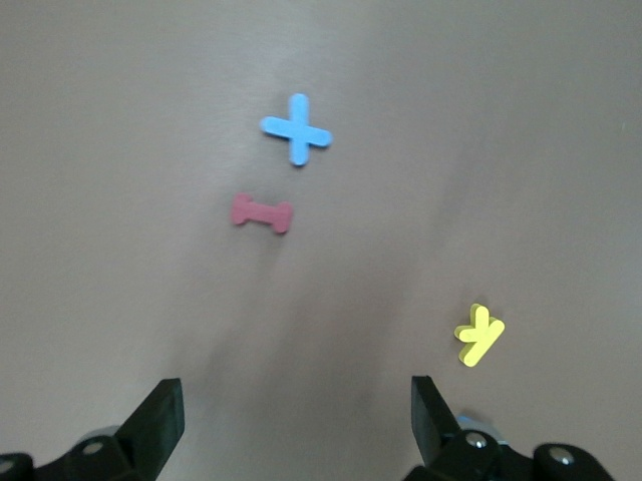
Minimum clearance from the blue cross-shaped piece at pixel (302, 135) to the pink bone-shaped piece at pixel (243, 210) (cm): 2.0 cm
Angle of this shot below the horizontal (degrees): 83°
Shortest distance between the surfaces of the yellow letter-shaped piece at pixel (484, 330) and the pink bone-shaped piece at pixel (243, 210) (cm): 11.5 cm
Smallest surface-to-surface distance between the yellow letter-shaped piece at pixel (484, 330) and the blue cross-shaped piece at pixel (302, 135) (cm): 12.6 cm
